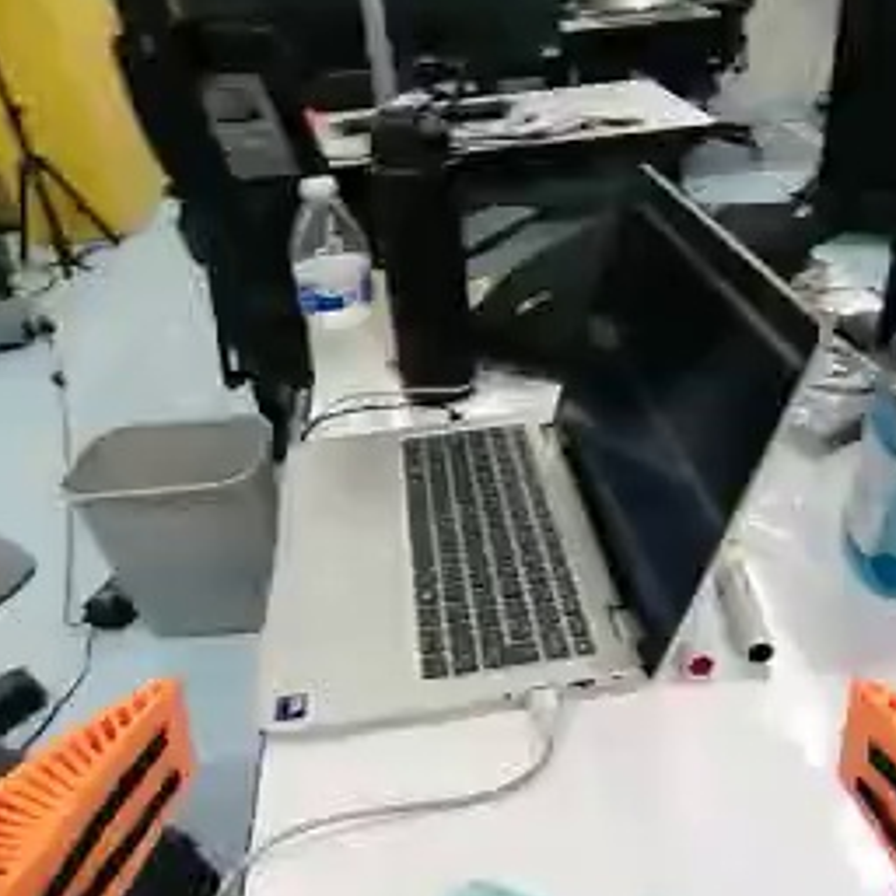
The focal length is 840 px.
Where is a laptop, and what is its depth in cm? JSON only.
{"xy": [463, 568], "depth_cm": 56.5}
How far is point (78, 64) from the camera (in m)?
3.625
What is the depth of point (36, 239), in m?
3.777
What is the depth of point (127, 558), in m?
1.525
